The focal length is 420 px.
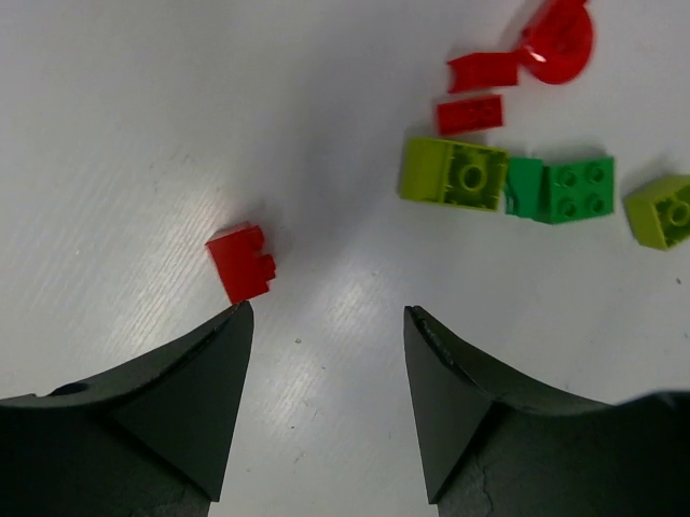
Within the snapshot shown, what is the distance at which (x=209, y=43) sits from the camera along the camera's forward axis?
0.646 feet

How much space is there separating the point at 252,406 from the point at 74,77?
0.625 ft

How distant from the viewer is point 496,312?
0.829 ft

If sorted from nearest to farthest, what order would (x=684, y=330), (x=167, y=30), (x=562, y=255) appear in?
(x=167, y=30) < (x=562, y=255) < (x=684, y=330)

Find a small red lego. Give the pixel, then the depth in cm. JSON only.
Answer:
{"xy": [242, 262], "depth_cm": 19.3}

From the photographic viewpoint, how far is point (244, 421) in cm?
24.5

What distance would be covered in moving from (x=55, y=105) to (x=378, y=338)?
7.90 inches

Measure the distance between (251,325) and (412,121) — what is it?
0.446 feet

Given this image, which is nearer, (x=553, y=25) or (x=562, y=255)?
(x=553, y=25)

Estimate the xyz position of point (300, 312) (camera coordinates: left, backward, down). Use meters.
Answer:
(0.024, -0.235, 0.029)

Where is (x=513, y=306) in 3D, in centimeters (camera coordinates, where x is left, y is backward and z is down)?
(-10.2, -25.3, 2.7)

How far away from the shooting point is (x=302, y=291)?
232mm

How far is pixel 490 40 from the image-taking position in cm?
21.5

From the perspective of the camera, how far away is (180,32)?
19.4 cm

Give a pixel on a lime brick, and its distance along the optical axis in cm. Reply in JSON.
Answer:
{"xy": [453, 172], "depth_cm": 21.2}

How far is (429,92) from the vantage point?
21.7 cm

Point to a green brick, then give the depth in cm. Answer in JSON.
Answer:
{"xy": [563, 190], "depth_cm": 22.1}

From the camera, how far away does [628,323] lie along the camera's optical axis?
0.881 feet

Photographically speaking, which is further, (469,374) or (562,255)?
(562,255)

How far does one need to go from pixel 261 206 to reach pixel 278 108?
1.95 inches
